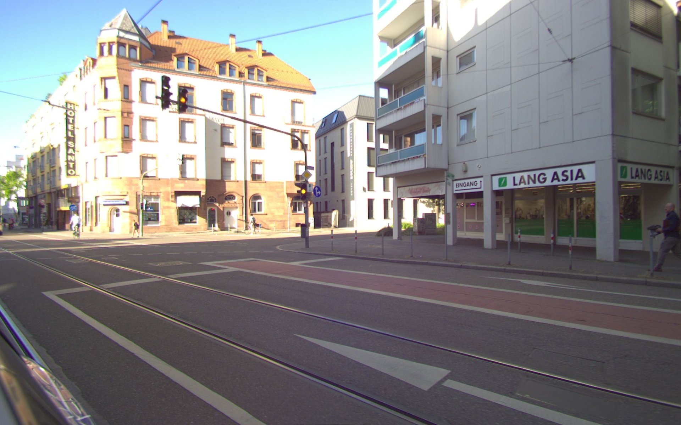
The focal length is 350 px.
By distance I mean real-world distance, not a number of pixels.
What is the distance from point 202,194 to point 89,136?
13029 mm

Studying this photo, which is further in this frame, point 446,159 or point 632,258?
point 446,159

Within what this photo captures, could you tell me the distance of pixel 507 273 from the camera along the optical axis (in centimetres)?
983

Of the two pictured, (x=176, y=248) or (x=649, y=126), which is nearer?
(x=649, y=126)

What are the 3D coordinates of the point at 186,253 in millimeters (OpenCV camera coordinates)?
(-6630, 1810, 15762)

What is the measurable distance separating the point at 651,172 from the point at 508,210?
24.3ft

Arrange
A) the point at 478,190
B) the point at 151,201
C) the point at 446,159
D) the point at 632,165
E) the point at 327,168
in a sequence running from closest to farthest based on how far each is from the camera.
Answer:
the point at 632,165
the point at 478,190
the point at 446,159
the point at 151,201
the point at 327,168

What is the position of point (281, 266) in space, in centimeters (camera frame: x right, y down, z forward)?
(-173, 172, 1135)

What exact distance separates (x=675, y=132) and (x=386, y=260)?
11435 millimetres

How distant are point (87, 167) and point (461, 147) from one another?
37873 millimetres

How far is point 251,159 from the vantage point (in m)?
38.1

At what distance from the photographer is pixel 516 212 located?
19.1m

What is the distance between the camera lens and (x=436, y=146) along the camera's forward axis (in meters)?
17.1

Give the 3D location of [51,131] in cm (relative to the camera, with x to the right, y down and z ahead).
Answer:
(-3758, -1030, 4694)

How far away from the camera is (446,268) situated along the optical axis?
11073 millimetres

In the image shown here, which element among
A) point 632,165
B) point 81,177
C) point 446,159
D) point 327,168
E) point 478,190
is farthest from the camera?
point 327,168

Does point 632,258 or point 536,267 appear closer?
point 536,267

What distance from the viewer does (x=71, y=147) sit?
3710 cm

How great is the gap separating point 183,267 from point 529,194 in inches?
709

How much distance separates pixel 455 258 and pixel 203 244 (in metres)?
14.9

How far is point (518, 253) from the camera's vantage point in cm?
1409

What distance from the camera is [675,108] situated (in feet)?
42.2

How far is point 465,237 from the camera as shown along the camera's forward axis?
22340 millimetres
